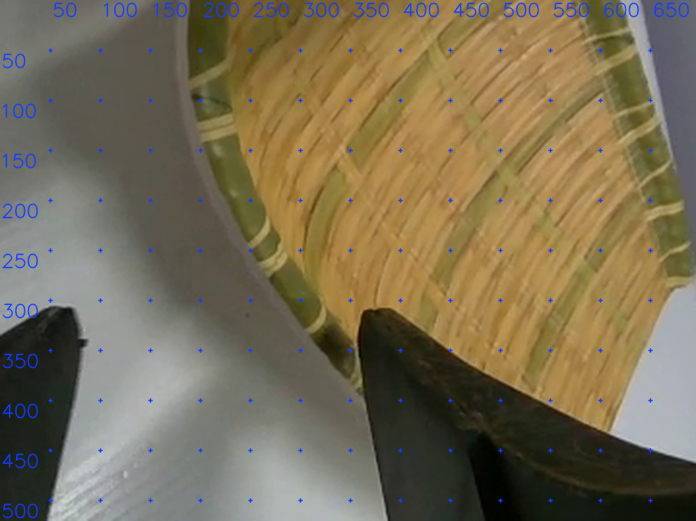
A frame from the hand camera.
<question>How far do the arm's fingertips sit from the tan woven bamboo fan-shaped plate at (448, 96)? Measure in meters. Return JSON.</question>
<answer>{"estimate_m": 0.106}</answer>
